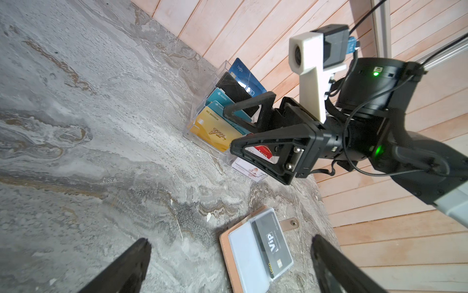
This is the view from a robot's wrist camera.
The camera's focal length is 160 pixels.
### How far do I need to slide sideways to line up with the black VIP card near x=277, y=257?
8.6 cm to the right

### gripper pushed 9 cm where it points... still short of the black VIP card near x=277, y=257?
yes

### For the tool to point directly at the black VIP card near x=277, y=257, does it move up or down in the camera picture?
down

